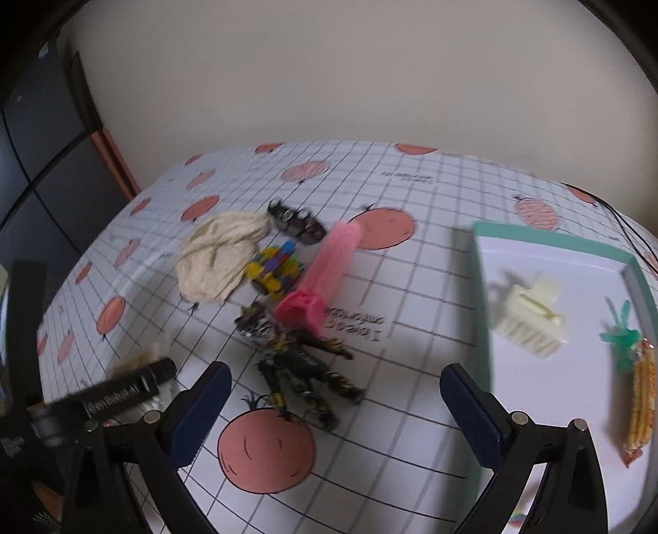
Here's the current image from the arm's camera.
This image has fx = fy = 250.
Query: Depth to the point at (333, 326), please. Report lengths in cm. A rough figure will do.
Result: 19 centimeters
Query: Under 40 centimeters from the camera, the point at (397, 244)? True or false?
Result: True
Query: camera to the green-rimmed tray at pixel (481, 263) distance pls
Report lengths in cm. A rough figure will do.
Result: 16 centimeters
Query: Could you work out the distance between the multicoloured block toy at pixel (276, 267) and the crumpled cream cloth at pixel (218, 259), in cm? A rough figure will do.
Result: 7 centimeters
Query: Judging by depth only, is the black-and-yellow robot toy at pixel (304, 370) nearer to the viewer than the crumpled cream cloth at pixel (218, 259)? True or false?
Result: True
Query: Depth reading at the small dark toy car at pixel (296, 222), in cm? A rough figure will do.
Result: 22 centimeters
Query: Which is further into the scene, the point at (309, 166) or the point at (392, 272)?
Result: The point at (309, 166)
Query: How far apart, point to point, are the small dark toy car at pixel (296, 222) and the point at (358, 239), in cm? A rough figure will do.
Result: 6 centimeters
